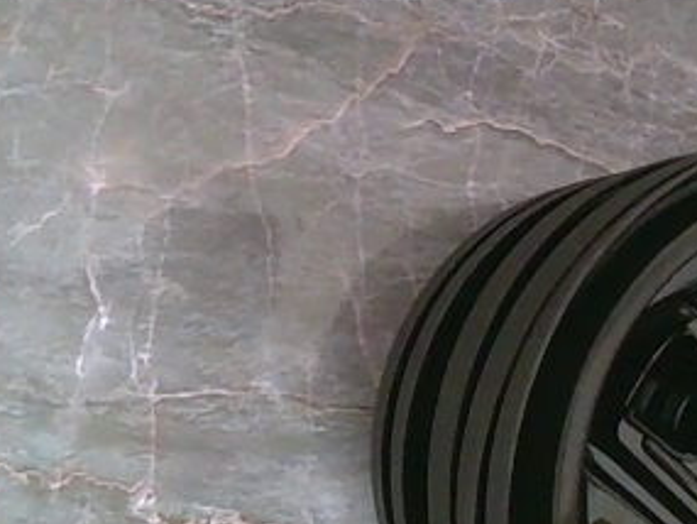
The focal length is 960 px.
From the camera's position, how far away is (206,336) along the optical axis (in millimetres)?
166

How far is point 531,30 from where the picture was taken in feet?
0.578

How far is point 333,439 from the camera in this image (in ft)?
0.556

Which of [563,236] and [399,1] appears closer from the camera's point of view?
[563,236]

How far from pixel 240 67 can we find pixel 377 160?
1.12 inches

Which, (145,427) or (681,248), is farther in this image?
(145,427)

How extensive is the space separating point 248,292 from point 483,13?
0.217 feet

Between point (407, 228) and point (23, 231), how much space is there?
6.3 cm

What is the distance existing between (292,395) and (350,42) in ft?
0.205

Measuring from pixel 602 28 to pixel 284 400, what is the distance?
0.298 ft

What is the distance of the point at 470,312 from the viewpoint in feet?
0.440

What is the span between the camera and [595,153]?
17.8 cm

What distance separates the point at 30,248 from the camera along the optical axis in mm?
162

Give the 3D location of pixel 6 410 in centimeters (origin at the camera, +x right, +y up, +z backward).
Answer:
(-5.4, -2.4, -16.2)

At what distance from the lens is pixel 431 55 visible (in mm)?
173

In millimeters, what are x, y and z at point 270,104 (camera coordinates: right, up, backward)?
(-13, 27, -169)

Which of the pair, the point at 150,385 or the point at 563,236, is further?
the point at 150,385

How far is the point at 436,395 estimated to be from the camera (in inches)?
5.30

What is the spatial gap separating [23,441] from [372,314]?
0.198 feet

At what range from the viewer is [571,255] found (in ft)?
0.379

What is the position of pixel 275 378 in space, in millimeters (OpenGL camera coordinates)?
(-12, -20, -168)
